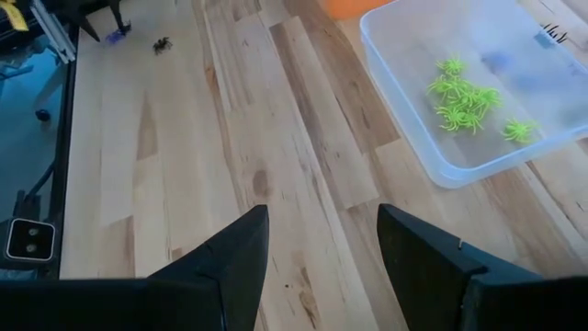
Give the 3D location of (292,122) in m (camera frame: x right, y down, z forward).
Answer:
(-0.008, -0.049, 0.341)

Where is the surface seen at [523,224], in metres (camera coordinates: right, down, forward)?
(0.187, 0.050, 0.247)

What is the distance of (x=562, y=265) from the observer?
23.0 centimetres

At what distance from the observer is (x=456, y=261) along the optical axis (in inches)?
2.55

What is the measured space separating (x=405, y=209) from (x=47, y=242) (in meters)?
0.386

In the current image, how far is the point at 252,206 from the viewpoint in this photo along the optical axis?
1.019 feet

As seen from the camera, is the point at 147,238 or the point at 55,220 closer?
the point at 147,238

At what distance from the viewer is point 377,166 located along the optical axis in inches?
11.70

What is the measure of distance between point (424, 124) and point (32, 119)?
91.65 inches

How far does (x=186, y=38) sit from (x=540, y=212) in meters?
0.479

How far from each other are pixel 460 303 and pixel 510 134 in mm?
279

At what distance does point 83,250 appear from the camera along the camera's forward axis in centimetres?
33.6

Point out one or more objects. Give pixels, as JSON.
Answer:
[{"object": "clear bin", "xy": [432, 151]}]

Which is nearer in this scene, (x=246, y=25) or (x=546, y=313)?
(x=546, y=313)

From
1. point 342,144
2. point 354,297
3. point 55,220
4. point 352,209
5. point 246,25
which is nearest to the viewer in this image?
point 354,297

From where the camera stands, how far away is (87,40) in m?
0.502

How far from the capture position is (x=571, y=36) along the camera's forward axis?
11.97 inches

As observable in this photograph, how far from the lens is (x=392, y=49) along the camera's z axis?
0.349 meters
